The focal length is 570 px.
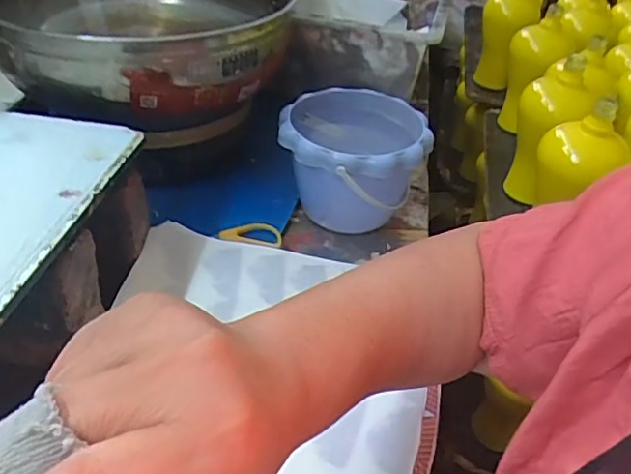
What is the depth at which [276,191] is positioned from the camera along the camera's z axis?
66.4cm

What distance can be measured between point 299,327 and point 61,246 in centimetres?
22.5

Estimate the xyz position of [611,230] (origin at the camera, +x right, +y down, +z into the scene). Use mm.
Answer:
(137, -3, 258)

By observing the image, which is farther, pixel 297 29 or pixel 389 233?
pixel 297 29

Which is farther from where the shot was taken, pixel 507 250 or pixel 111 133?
pixel 111 133

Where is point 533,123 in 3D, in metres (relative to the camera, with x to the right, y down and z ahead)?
(0.311, -0.161, 0.798)

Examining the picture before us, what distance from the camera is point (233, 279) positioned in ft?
1.842

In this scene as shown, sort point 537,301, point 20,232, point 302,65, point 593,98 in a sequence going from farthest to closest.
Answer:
1. point 302,65
2. point 593,98
3. point 20,232
4. point 537,301

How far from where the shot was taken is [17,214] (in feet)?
1.343

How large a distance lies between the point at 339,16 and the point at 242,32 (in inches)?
9.70

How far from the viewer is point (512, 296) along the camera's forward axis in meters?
0.312

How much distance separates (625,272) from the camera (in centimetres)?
24.6

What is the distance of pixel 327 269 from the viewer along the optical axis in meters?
0.578

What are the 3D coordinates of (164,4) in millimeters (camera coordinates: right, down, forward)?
(-177, -274, 685)

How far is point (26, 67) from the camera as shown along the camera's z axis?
52.7 cm

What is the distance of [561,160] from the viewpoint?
0.656 m

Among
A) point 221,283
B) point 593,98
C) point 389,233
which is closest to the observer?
point 221,283

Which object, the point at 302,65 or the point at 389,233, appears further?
the point at 302,65

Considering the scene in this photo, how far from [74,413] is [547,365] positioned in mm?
256

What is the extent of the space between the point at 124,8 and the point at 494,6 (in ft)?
2.500

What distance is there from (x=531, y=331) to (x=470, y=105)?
1019 mm

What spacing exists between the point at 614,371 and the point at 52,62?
489 millimetres

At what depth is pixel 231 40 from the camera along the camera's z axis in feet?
1.744
